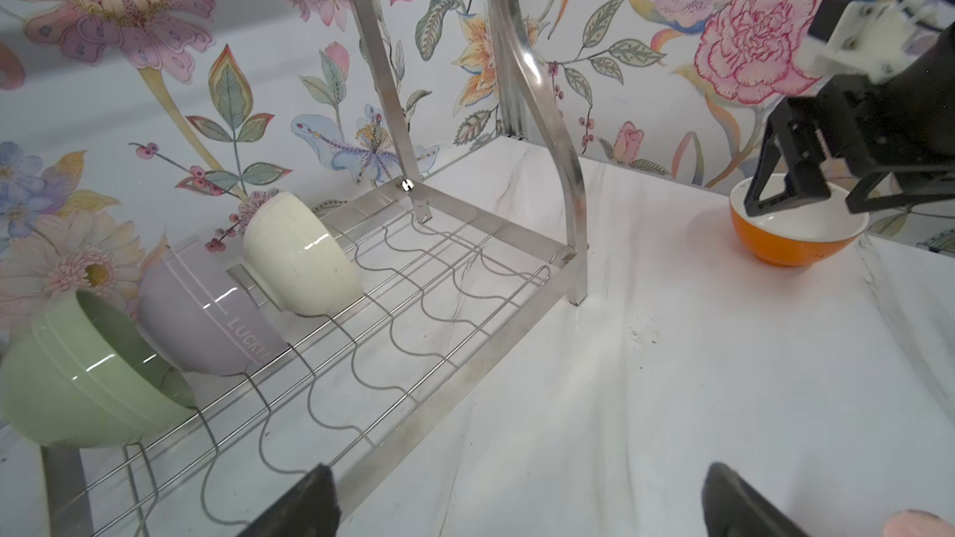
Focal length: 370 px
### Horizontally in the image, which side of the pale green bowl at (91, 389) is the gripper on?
Right.

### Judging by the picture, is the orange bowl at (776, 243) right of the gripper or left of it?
Right.

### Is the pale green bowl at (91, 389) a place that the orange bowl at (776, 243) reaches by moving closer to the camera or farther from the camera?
Closer.

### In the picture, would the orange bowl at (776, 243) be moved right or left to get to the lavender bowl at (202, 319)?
Left.

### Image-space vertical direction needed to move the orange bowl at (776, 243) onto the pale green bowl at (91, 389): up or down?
Down.

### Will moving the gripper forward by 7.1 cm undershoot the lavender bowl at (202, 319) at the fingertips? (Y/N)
Y.

